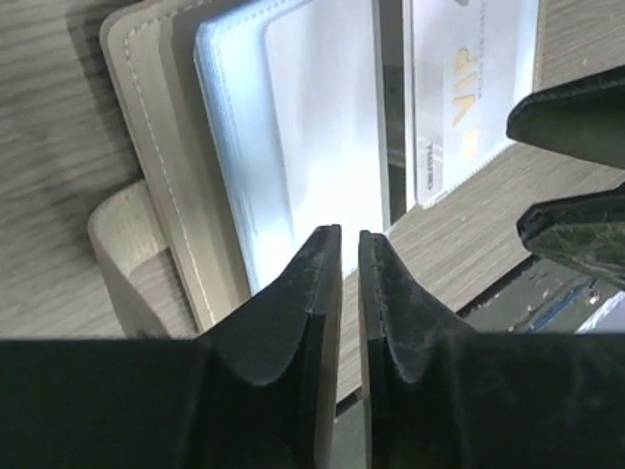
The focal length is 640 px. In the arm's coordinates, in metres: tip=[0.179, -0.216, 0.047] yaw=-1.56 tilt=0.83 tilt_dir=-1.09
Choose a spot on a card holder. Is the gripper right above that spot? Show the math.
Card holder: pixel (154, 100)
Going straight down, the gripper lands at: (276, 195)
Error right in the picture ~ -0.026 m
Error up in the picture ~ 0.033 m
Picture right, in the arm's axes = (cos(yaw), sin(yaw)) = (cos(-1.56), sin(-1.56)) = (0.011, -1.000)
Picture up, in the arm's axes = (-sin(yaw), cos(yaw)) = (1.000, 0.011)
Move = error right * picture right + error up * picture up = -0.026 * (0.011, -1.000) + 0.033 * (1.000, 0.011) = (0.033, 0.026) m
Target = tip + move = (0.179, -0.216) + (0.033, 0.026) = (0.212, -0.190) m
Distance to move = sqrt(0.033**2 + 0.026**2) = 0.042 m
Lined up (within 0.02 m)? 0.042 >= 0.02, so no
